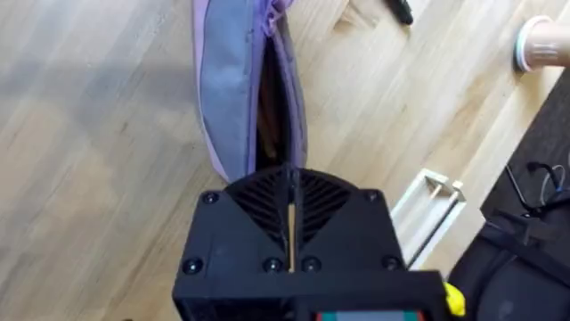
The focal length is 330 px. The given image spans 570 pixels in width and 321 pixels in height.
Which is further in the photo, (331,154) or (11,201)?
(331,154)

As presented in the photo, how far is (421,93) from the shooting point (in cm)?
43.4

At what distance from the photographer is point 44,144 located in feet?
0.879

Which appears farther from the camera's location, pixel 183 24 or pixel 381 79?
pixel 381 79

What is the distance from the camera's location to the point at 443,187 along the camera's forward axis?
44.0 cm

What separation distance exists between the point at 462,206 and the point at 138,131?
40.6 cm

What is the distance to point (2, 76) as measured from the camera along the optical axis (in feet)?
0.806

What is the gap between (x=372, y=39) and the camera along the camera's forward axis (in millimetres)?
380

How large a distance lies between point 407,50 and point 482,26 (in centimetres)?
13.8

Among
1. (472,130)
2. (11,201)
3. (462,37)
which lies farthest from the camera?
(472,130)

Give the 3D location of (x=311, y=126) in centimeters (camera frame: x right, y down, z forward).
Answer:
(2.5, -3.4, 37.3)

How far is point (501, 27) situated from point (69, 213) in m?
0.583

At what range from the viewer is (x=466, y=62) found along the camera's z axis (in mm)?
456

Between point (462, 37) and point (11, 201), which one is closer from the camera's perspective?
point (11, 201)

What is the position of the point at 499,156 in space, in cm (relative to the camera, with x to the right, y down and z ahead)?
(35.2, 0.1, 54.6)

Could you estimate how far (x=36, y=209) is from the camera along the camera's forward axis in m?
0.277

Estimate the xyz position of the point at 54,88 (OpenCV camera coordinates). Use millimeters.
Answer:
(-188, -54, 261)

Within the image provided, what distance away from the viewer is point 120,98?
0.929ft

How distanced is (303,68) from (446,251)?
325mm

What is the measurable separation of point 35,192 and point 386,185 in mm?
388

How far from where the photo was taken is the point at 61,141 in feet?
0.893

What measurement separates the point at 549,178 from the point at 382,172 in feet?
7.385

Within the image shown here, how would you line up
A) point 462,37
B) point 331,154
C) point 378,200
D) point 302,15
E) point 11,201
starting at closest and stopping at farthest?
1. point 378,200
2. point 11,201
3. point 302,15
4. point 331,154
5. point 462,37
